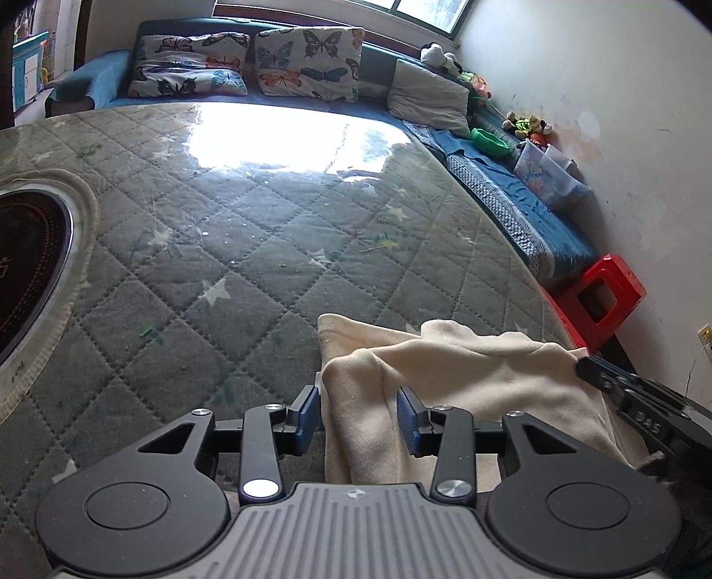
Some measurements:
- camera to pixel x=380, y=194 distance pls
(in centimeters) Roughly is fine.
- It's 36 cm away.
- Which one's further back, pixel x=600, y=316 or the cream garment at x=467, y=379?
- Pixel x=600, y=316 sits farther back.
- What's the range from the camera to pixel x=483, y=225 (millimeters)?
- It's 413 mm away.
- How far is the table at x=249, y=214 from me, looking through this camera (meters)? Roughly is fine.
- 0.27 m or so.
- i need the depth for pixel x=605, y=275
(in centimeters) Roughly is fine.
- Pixel x=605, y=275 sits about 124 cm away.
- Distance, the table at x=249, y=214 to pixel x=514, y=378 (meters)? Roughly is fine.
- It comes to 0.26 m.
